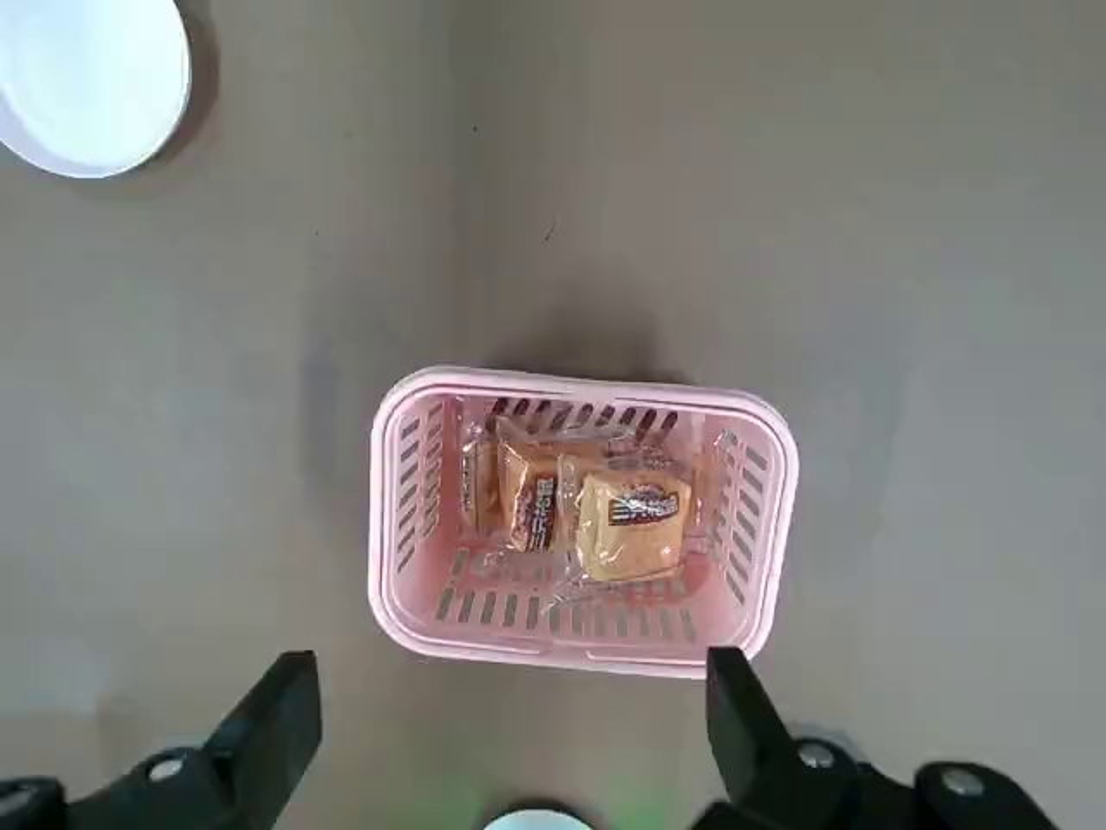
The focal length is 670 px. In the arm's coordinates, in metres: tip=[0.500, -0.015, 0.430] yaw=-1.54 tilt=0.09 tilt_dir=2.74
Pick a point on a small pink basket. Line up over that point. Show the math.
Small pink basket: at (405, 517)
Where the gripper would land: (565, 383)
Offset right in the picture ≈ -0.111 m
Offset up in the picture ≈ -0.078 m
Picture right, in the arm's axes = (cos(yaw), sin(yaw)) = (cos(-1.54), sin(-1.54)) = (0.031, -1.000)
Picture up, in the arm's axes = (-sin(yaw), cos(yaw)) = (1.000, 0.031)
Move = offset right × picture right + offset up × picture up = -0.111 × (0.031, -1.000) + (-0.078) × (1.000, 0.031) = (-0.081, 0.109) m
Goal = tip + move = (0.500, -0.015) + (-0.081, 0.109) = (0.419, 0.094) m
Length of the move = √((-0.081)² + 0.109²) = 0.136 m
Already lined up (within 0.02 m)? 0.136 ≥ 0.02, so no
